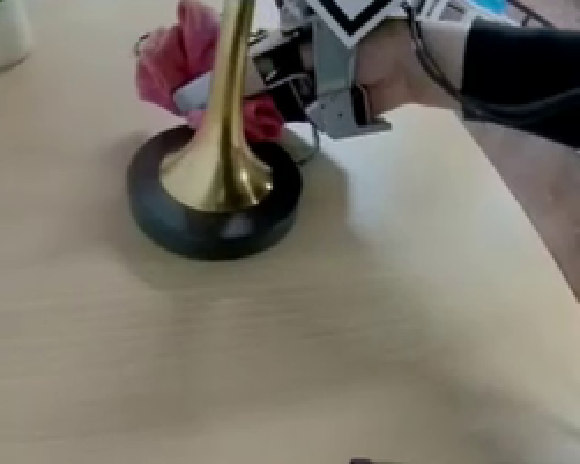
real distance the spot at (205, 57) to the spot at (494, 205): 348 millimeters
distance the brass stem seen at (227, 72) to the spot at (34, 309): 184 millimeters
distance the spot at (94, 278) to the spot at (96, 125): 172 millimeters
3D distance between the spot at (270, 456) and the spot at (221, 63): 223 millimeters
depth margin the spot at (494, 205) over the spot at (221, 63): 176 millimeters
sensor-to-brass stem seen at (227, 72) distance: 194 millimeters
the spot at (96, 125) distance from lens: 305 millimeters
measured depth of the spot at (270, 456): 157 millimeters
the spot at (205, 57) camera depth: 257 millimeters
